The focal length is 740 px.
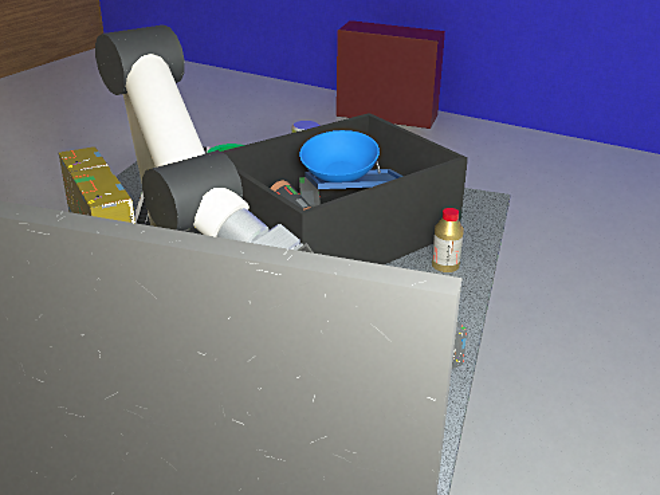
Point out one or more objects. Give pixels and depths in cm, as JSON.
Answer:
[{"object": "bowl", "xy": [340, 156], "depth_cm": 150.7}, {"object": "bottle", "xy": [447, 242], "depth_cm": 136.1}]

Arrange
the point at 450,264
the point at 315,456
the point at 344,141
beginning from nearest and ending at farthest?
the point at 315,456 → the point at 450,264 → the point at 344,141

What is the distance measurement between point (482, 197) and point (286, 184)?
0.51 meters

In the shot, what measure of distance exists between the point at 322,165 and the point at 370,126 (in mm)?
209

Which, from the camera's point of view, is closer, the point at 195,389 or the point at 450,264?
the point at 195,389

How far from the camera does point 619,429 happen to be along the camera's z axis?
6.346 feet

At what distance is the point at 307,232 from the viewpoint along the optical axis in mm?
1254

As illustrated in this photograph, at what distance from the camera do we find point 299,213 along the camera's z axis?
1235 mm

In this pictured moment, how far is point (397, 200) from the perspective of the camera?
1363mm

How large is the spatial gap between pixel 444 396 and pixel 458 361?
2.266 ft

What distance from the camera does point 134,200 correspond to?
1.63 m

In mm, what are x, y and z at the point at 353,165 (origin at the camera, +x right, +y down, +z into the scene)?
(48, -165, 1485)

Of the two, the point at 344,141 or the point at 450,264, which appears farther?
the point at 344,141

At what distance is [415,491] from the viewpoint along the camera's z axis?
0.53 meters

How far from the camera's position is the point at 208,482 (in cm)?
58.7

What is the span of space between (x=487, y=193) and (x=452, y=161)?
0.964 feet

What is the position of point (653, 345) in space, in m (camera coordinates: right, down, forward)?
(1.010, 0.306, 2.243)

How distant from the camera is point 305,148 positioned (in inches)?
57.94
